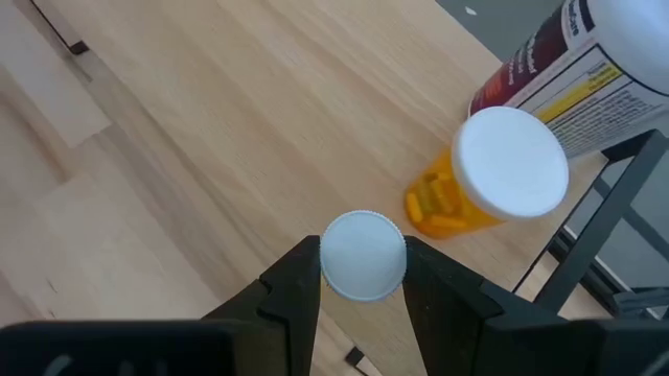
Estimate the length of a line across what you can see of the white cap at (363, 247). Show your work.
Physical size ≈ 2.7 cm
Opposite edges: (363, 210), (363, 301)
Size in pixels = 301 − 210 = 91 px
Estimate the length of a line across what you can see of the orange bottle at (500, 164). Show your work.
Physical size ≈ 7.2 cm
Opposite edges: (410, 186), (563, 150)
Size in pixels = √((563 − 410)² + (186 − 150)²) = 157 px
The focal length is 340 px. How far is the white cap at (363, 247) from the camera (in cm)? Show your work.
Depth = focal length × physical size / size in pixels = 340 × 2.7 / 91 = 10.1 cm
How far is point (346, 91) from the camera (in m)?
0.20
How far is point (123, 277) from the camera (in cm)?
28.3
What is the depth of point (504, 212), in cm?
12.2
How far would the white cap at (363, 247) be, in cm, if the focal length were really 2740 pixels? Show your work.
Depth = focal length × physical size / size in pixels = 2740 × 2.7 / 91 = 81.3 cm
